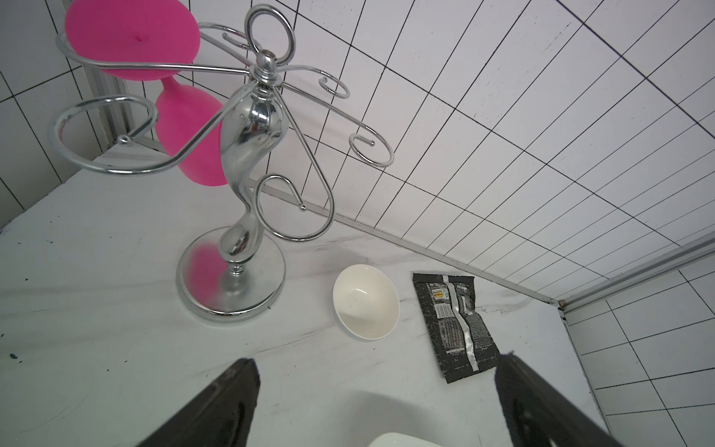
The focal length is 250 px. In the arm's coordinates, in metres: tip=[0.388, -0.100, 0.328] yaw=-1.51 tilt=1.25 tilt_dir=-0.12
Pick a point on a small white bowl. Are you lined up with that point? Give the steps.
Small white bowl: at (366, 301)
Where the gripper would land if lowered straight down: (252, 435)
Offset right in the image ~ 0.142 m
Offset up in the image ~ 0.183 m
Image right, in the arm's axes = (cos(yaw), sin(yaw)) = (cos(-1.51), sin(-1.51)) = (0.061, -0.998)
Image up, in the arm's axes = (-sin(yaw), cos(yaw)) = (0.998, 0.061)
Move = offset right * image right + offset up * image up = 0.142 * (0.061, -0.998) + 0.183 * (0.998, 0.061) = (0.191, -0.131) m
Goal = tip + move = (0.388, -0.100) + (0.191, -0.131) = (0.579, -0.231) m
Distance to move = sqrt(0.191**2 + (-0.131)**2) = 0.232 m
Lined up (within 0.02 m)? 0.232 >= 0.02, so no
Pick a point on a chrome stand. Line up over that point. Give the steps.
Chrome stand: at (232, 269)
Where the gripper would land if lowered straight down: (252, 435)
Offset right in the image ~ -0.086 m
Offset up in the image ~ 0.183 m
Image right, in the arm's axes = (cos(yaw), sin(yaw)) = (cos(-1.51), sin(-1.51)) = (0.061, -0.998)
Image up, in the arm's axes = (-sin(yaw), cos(yaw)) = (0.998, 0.061)
Move = offset right * image right + offset up * image up = -0.086 * (0.061, -0.998) + 0.183 * (0.998, 0.061) = (0.177, 0.097) m
Goal = tip + move = (0.388, -0.100) + (0.177, 0.097) = (0.565, -0.003) m
Distance to move = sqrt(0.177**2 + 0.097**2) = 0.202 m
Lined up before moving (within 0.02 m)? 0.202 >= 0.02, so no
